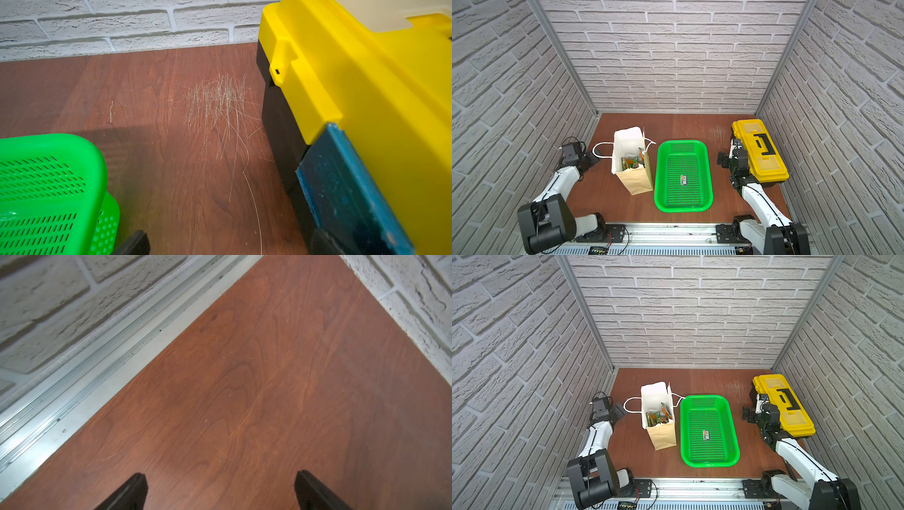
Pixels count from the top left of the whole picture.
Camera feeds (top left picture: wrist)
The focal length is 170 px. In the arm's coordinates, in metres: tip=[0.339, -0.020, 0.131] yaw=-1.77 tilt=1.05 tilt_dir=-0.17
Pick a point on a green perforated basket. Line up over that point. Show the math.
Green perforated basket: at (48, 145)
Spot straight below the gripper: (239, 253)
Offset right in the image ≈ -0.181 m
Offset up in the image ≈ 0.076 m
Image right, in the arm's axes = (cos(yaw), sin(yaw)) = (cos(-1.77), sin(-1.77)) = (-0.198, -0.980)
Image up, in the arm's axes = (-sin(yaw), cos(yaw)) = (0.980, -0.198)
Move = offset right × image right + offset up × image up = -0.181 × (-0.198, -0.980) + 0.076 × (0.980, -0.198) = (0.110, 0.162) m
Goal = tip + move = (0.339, -0.020) + (0.110, 0.162) = (0.449, 0.142) m
Distance to move = √(0.110² + 0.162²) = 0.196 m
Lined up before the move (within 0.02 m)? 0.196 ≥ 0.02, so no
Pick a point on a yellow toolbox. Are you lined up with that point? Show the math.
Yellow toolbox: at (392, 97)
Spot straight below the gripper: (239, 253)
Offset right in the image ≈ 0.071 m
Offset up in the image ≈ 0.046 m
Image right, in the arm's axes = (cos(yaw), sin(yaw)) = (cos(-1.77), sin(-1.77)) = (-0.198, -0.980)
Image up, in the arm's axes = (-sin(yaw), cos(yaw)) = (0.980, -0.198)
Move = offset right × image right + offset up × image up = 0.071 × (-0.198, -0.980) + 0.046 × (0.980, -0.198) = (0.031, -0.079) m
Goal = tip + move = (0.339, -0.020) + (0.031, -0.079) = (0.370, -0.099) m
Distance to move = √(0.031² + (-0.079)²) = 0.085 m
Lined up (within 0.02 m)? 0.085 ≥ 0.02, so no
